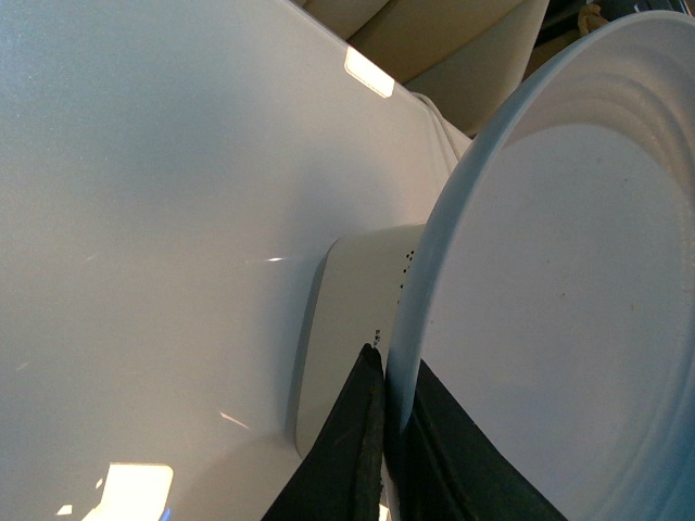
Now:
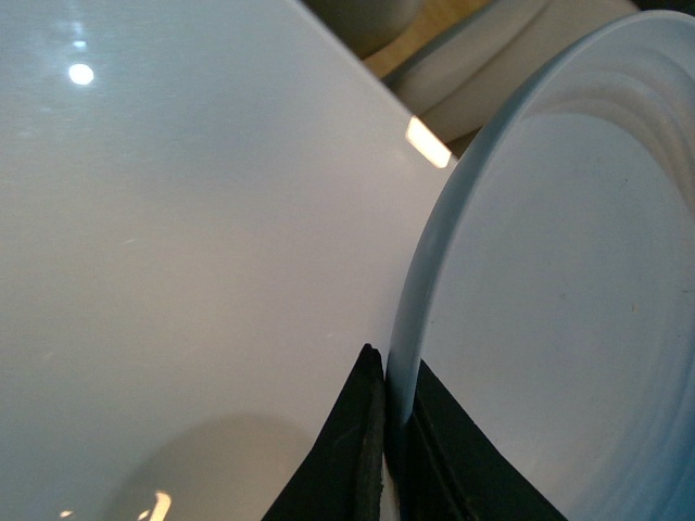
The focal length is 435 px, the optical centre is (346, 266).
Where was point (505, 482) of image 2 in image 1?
on the gripper
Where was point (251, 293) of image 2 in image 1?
[98, 210]
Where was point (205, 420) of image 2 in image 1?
[64, 358]
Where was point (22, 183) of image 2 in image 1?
out of view
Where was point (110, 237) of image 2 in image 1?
out of view
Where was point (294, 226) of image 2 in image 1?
[144, 129]
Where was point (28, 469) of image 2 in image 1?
out of view
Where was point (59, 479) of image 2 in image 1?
out of view
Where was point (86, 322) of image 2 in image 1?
out of view
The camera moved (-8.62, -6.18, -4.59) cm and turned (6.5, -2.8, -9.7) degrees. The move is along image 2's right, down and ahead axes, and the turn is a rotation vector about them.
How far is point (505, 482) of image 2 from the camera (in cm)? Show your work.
Match in image 1: it moves with the camera, so can't triangulate
Depth: about 6.3 cm
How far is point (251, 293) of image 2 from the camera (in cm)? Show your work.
Match in image 1: (98, 210)
Lens distortion: small
With the camera's turn undone = (98, 210) rotated by (-6.5, 2.8, 9.7) degrees = (137, 223)
Shift in x = 137 - 251 = -114 px
Pixels from centre = 137 - 346 = -209 px
Depth = (focal length * move right - pixels from centre * move ahead) / shift = (435 * (-8.62) - (-209) * (-4.59)) / (-114) = (-3749.7 - 959.31) / (-114) = -4709.01 / (-114) = 41.3 cm
